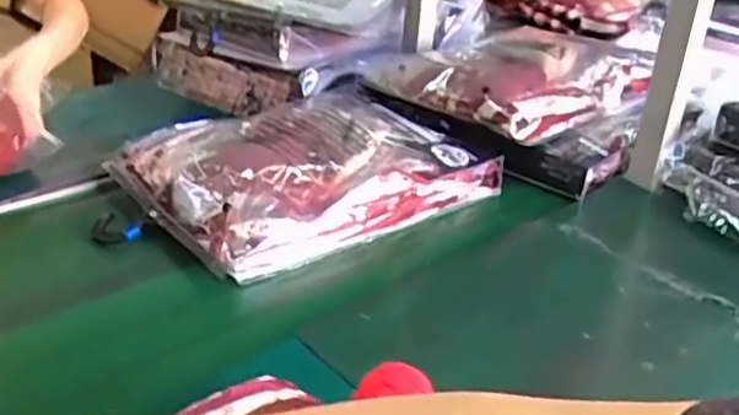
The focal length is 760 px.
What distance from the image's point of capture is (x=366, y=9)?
1.21 metres

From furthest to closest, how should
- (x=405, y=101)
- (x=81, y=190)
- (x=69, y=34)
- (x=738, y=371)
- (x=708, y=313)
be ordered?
(x=69, y=34)
(x=405, y=101)
(x=81, y=190)
(x=708, y=313)
(x=738, y=371)

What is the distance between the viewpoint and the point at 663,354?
0.71 m

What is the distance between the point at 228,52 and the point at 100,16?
1429 millimetres

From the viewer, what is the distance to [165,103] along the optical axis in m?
1.24

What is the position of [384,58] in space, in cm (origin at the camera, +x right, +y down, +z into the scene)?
(2.4, -23.7, 120.1)

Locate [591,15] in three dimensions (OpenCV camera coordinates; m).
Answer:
(0.504, -0.437, 1.722)

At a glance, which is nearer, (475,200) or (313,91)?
(475,200)

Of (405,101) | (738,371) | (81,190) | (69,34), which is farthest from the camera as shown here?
(69,34)

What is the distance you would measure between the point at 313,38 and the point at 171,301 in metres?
0.58

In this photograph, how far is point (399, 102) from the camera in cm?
107.1

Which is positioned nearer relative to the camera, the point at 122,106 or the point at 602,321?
the point at 602,321

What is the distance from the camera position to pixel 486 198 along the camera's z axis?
0.98 m

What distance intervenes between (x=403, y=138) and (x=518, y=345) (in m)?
0.34

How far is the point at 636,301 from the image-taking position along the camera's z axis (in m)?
0.77

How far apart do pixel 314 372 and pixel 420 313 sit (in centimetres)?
13.2

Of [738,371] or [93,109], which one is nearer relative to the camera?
[738,371]

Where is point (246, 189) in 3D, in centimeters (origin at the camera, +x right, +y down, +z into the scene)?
(-13.5, -2.0, 83.0)

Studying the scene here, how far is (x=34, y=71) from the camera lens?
0.99 meters

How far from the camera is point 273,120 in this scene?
961 millimetres

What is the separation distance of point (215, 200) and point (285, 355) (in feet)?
0.69

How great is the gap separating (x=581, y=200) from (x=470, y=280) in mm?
240

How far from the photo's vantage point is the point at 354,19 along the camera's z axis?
4.039ft
